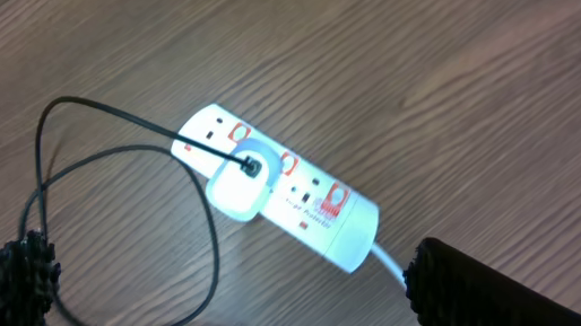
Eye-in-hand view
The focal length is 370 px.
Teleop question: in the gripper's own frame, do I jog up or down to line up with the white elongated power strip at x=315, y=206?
down
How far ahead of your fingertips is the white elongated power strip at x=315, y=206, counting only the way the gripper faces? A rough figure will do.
about 20 cm
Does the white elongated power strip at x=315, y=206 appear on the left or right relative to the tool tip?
right
